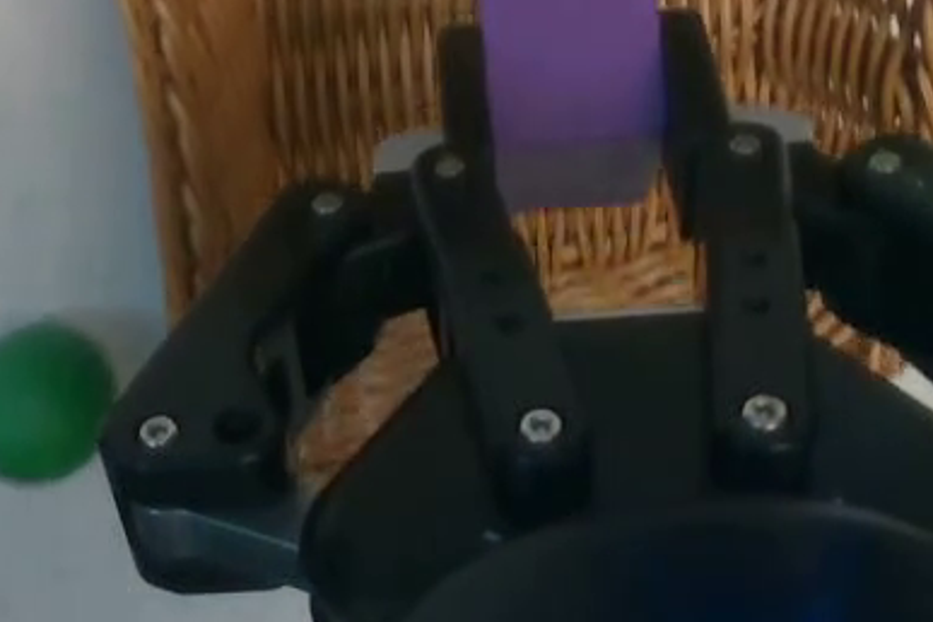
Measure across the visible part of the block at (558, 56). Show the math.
Real span ≈ 2.5 cm
Endpoints: (486, 63), (662, 48)
Span in pixels = √((662 - 486)² + (63 - 48)²) = 177 px
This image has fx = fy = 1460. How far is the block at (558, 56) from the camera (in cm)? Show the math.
Distance from the camera = focal length × real span / span in pixels = 1460 × 2.5 / 177 = 20.6 cm
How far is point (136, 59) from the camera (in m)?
0.311
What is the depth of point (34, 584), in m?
0.481
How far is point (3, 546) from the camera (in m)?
0.470
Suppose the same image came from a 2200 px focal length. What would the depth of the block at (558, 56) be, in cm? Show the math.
Distance from the camera = focal length × real span / span in pixels = 2200 × 2.5 / 177 = 31.1 cm
